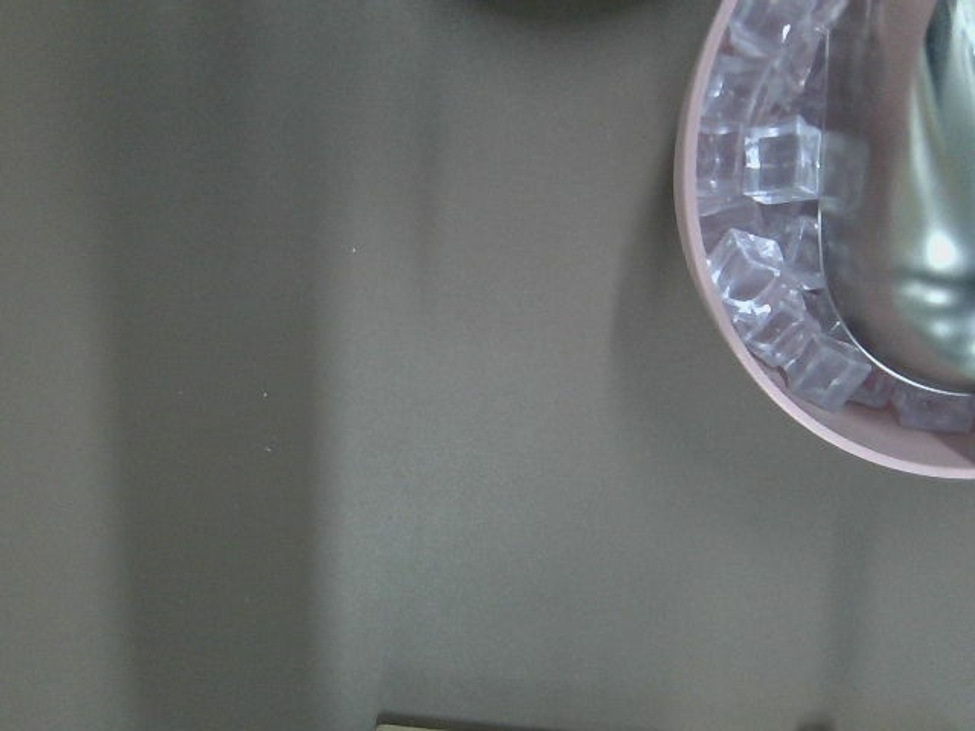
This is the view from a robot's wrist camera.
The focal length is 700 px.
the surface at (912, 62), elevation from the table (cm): 8
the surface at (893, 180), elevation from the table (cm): 8
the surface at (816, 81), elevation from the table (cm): 6
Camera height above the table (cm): 30
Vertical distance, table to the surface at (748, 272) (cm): 7
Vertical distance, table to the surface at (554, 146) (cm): 0
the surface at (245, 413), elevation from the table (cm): 0
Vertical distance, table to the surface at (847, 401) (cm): 7
